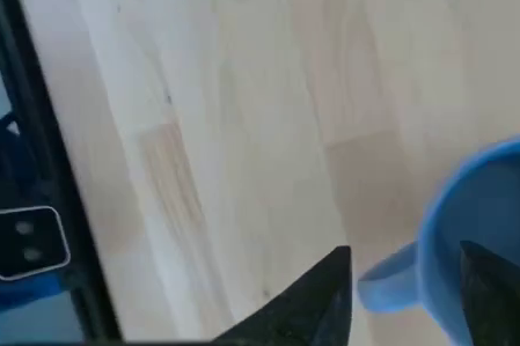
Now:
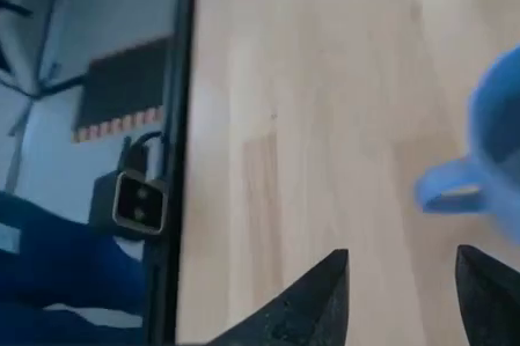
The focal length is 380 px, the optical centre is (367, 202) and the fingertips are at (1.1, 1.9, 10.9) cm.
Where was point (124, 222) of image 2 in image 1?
[17, 276]
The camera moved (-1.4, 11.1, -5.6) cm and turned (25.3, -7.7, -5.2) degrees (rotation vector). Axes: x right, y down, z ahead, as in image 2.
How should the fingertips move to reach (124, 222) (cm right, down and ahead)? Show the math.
In image 1: (17, 276)
Lens distortion: small
Corrected for the turn = (17, 276) rotated by (-25.3, 7.7, 5.2) degrees = (39, 423)
Parallax in y = 423 - 222 = 201 px
Pixels from centre = 423 - 202 = 221 px
Depth = (focal length × move down - pixels from centre × move ahead) / parallax = (380 × 11.1 - 221 × (-5.6)) / 201 = (4218 - (-1237.6)) / 201 = 5455.6 / 201 = 27.1 cm
Right of the camera ≈ -17.5 cm
Down from the camera ≈ 1.5 cm
From the fingertips = (right, down, depth) - fingertips = (-17.5, 1.5, 27.1) - (1.1, 1.9, 10.9) = (-18.6, -0.4, 16.2) cm
Would the fingertips close on that exact spot? no
